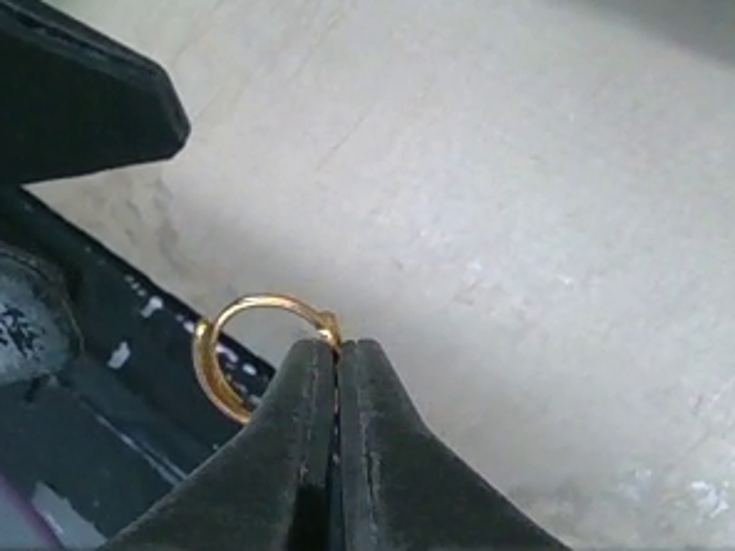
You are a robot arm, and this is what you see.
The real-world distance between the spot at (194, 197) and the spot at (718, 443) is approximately 21.8 centimetres.
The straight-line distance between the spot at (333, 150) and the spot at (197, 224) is 7.1 centimetres.
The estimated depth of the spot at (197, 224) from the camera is 43.3 centimetres.
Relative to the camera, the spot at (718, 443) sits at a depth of 34.3 centimetres.
